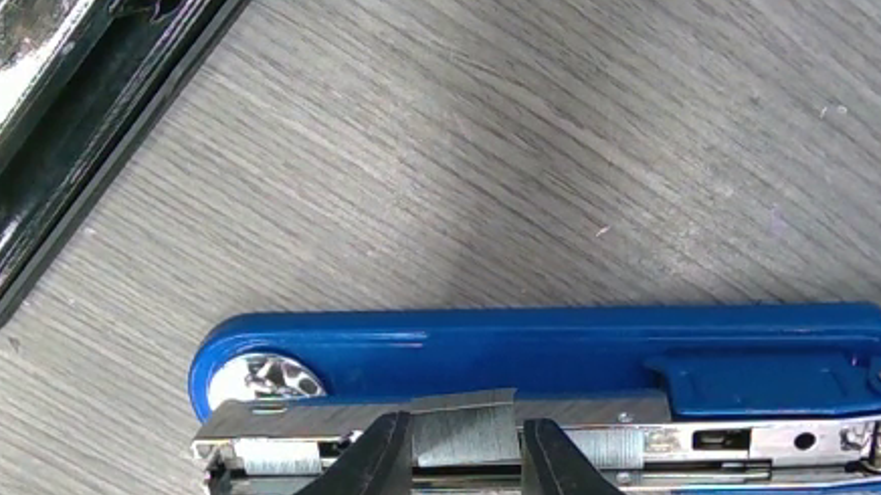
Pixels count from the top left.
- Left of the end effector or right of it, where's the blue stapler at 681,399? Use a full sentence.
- To bring the tool in line with the blue stapler at 681,399, nudge it right.
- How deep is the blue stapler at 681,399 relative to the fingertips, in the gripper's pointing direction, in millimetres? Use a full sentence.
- Projected onto the approach axis, the distance from the fingertips to the blue stapler at 681,399 comes to 5 millimetres.
